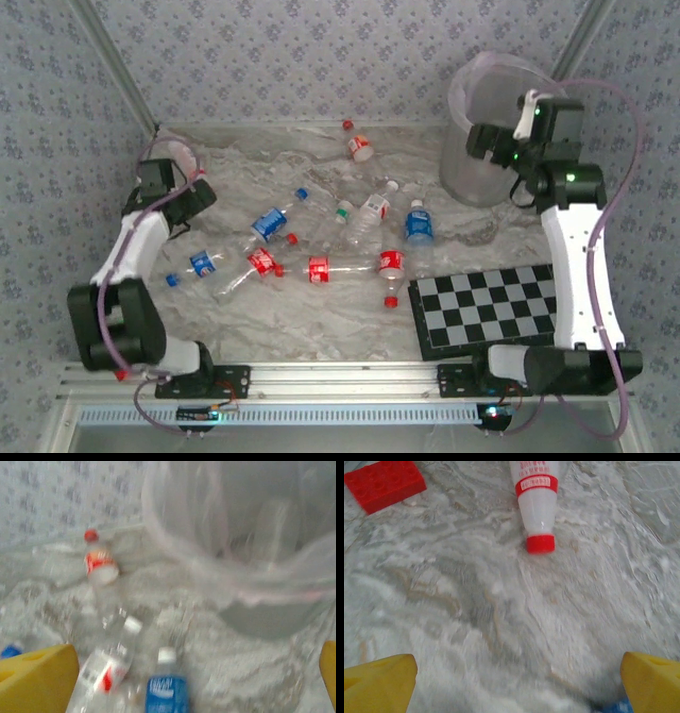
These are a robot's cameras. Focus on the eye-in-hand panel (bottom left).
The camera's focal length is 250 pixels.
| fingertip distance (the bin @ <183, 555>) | 111 mm |
